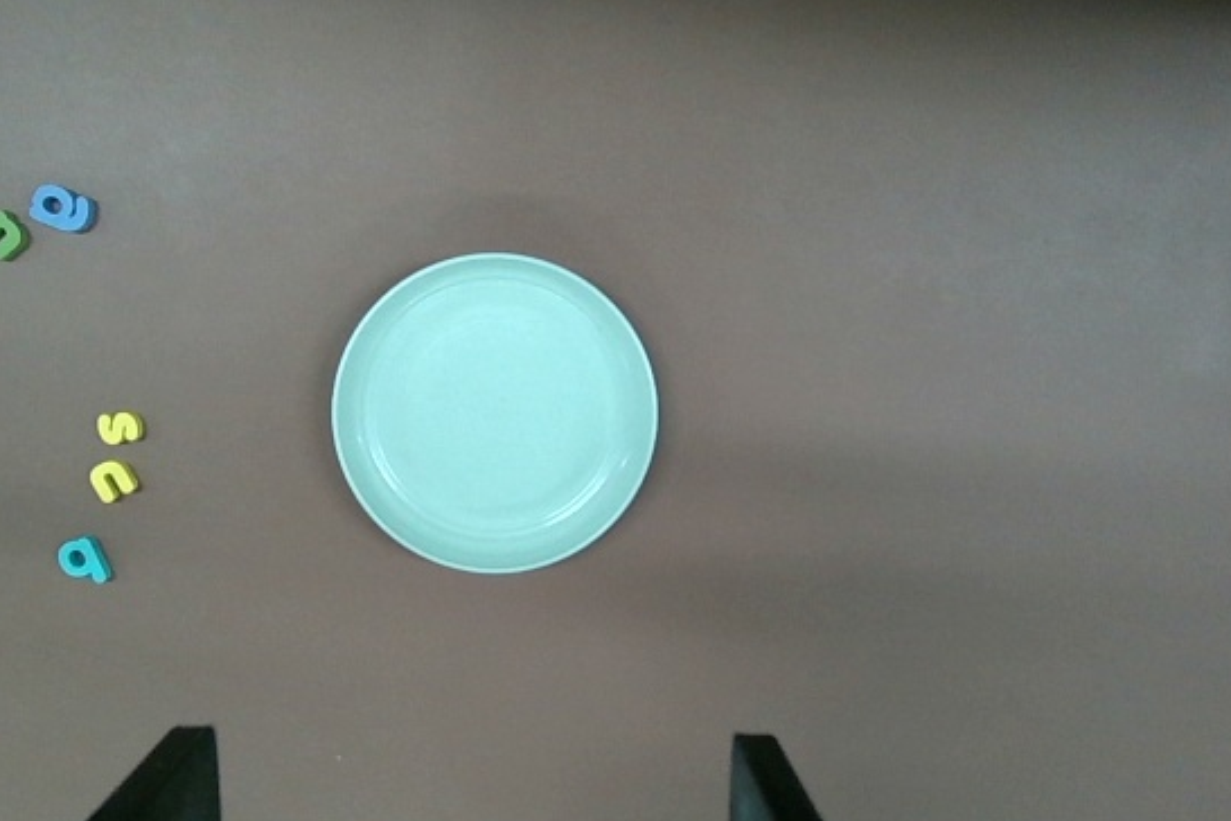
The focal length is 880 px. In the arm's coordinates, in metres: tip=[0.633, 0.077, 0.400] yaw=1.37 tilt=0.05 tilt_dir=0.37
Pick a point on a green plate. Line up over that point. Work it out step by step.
Green plate: at (494, 416)
Where the gripper would land: (501, 432)
Gap right in the image ~ -0.004 m
Gap up in the image ~ 0.010 m
Image right, in the arm's axes = (cos(yaw), sin(yaw)) = (cos(1.37), sin(1.37)) = (0.199, 0.980)
Image up, in the arm's axes = (-sin(yaw), cos(yaw)) = (-0.980, 0.199)
Move = gap right * image right + gap up * image up = -0.004 * (0.199, 0.980) + 0.010 * (-0.980, 0.199) = (-0.011, -0.002) m
New position = tip + move = (0.633, 0.077) + (-0.011, -0.002) = (0.622, 0.075) m
Length of the move = sqrt((-0.011)**2 + (-0.002)**2) = 0.011 m
Lined up already (within 0.02 m)? 0.011 < 0.02, so yes
